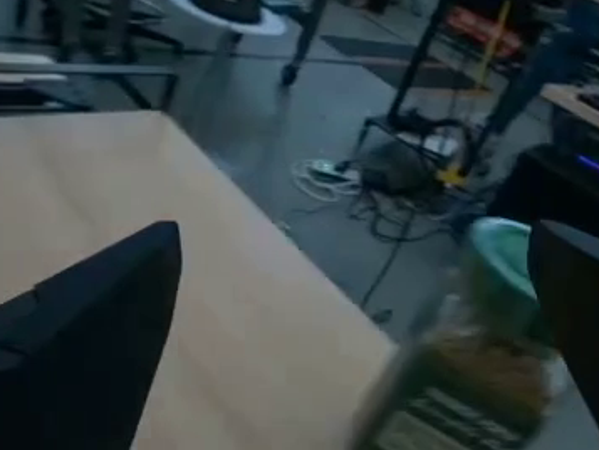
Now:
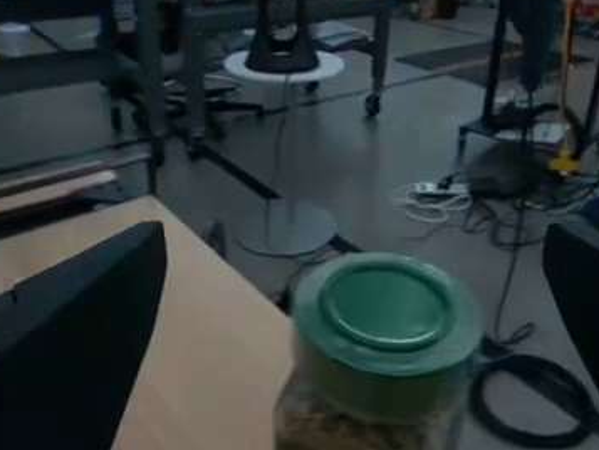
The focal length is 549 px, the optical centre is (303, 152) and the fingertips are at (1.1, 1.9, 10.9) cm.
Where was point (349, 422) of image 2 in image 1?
[500, 347]
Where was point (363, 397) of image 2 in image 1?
[521, 329]
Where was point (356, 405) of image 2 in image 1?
[513, 335]
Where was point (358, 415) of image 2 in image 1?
[515, 341]
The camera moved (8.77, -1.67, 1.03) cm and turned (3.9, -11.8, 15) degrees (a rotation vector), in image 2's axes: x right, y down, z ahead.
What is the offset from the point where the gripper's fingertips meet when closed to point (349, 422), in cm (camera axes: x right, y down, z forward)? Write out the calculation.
Same point in image 1: (500, 347)
Lens distortion: small
Without the rotation = (500, 347) rotated by (-3.9, 11.8, -15) degrees = (704, 333)
Shift in x = 704 − 349 = 355 px
Pixels from centre = 704 − 303 = 401 px
Depth = (focal length × move right − pixels from centre × move ahead) / shift = (549 × 8.77 − 401 × 1.03) / 355 = (4814.73 − 413.03) / 355 = 4401.7 / 355 = 12.4 cm
Right of the camera = (x − centre x) × depth / focal length = (349 − 303) × 12.4 / 549 = 1.0 cm
Down from the camera = (y − centre y) × depth / focal length = (422 − 152) × 12.4 / 549 = 6.1 cm
Offset = (right, down, depth) − fingertips = (1.0, 6.1, 12.4) − (1.1, 1.9, 10.9) = (-0.1, 4.2, 1.5) cm
Between the fingers? no
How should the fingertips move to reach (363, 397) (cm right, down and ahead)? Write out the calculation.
Same point in image 1: (521, 329)
Lens distortion: small
Without the rotation = (521, 329) rotated by (-3.9, 11.8, -15) degrees = (724, 307)
Shift in x = 724 − 363 = 361 px
Pixels from centre = 724 − 303 = 421 px
Depth = (focal length × move right − pixels from centre × move ahead) / shift = (549 × 8.77 − 421 × 1.03) / 361 = (4814.73 − 433.63) / 361 = 4381.1 / 361 = 12.1 cm
Right of the camera = (x − centre x) × depth / focal length = (363 − 303) × 12.1 / 549 = 1.3 cm
Down from the camera = (y − centre y) × depth / focal length = (397 − 152) × 12.1 / 549 = 5.4 cm
Offset = (right, down, depth) − fingertips = (1.3, 5.4, 12.1) − (1.1, 1.9, 10.9) = (0.2, 3.5, 1.2) cm
Between the fingers? no
